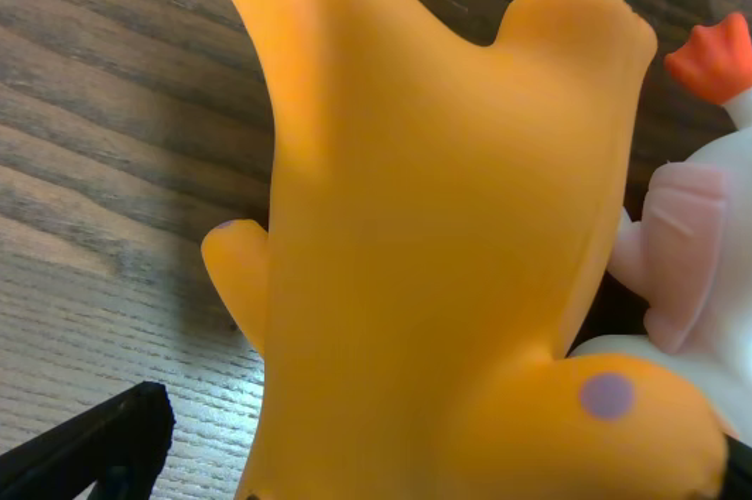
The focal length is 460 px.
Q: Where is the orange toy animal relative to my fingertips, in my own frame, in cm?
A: 0.5 cm to the right; 3.4 cm up; 0.9 cm back
